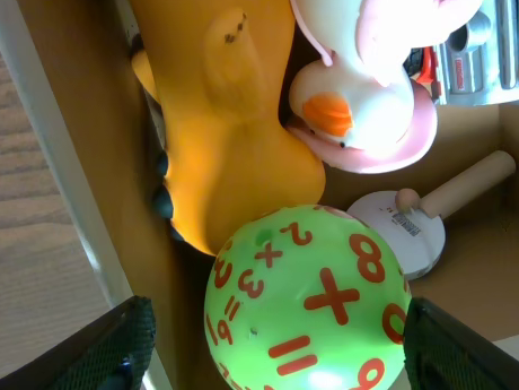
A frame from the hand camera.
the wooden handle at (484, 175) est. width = 1.4 cm
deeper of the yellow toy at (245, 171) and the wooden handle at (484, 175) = The wooden handle
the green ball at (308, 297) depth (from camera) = 9.1 cm
